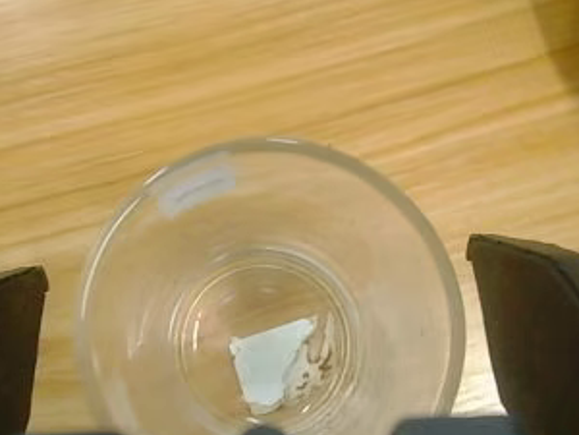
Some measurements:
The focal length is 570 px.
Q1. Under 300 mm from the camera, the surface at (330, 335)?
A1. Yes

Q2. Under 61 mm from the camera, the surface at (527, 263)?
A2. No

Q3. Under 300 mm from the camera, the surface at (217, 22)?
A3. Yes

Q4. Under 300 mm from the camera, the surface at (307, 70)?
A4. Yes

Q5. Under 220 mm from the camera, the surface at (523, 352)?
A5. Yes

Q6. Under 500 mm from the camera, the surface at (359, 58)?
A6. Yes

